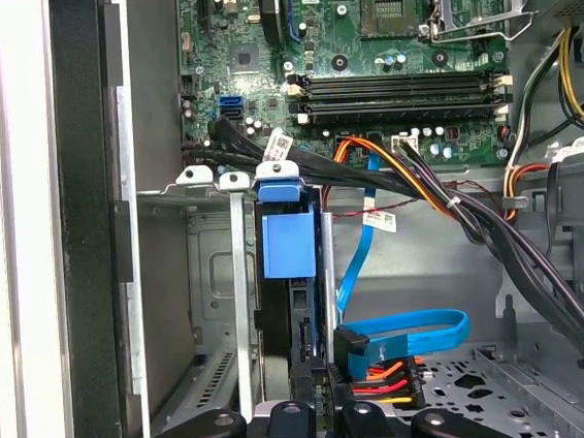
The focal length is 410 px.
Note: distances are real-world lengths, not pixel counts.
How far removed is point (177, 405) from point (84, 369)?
88 mm

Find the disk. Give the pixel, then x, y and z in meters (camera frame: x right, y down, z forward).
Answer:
(288, 244), at (-0.001, 0.010, 0.168)

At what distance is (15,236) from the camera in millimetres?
334

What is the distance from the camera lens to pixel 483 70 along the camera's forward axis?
0.30 meters

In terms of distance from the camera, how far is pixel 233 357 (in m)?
0.29

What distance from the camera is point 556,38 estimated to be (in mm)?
297

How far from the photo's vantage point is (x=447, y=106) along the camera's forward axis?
0.946ft

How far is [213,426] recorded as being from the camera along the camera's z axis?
3.94 inches

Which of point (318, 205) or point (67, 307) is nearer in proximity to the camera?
point (67, 307)

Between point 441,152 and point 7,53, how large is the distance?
0.35 metres

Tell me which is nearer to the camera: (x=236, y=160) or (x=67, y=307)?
(x=67, y=307)

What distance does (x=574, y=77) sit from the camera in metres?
0.31

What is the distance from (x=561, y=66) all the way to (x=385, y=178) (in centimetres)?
15.5

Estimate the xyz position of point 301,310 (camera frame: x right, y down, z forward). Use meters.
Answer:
(0.004, 0.039, 0.174)

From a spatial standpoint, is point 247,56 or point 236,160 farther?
point 247,56

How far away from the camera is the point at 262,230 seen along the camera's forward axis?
0.551 ft

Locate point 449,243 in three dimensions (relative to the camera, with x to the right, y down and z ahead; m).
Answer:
(0.125, 0.019, 0.324)

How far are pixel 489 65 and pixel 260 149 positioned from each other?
191mm
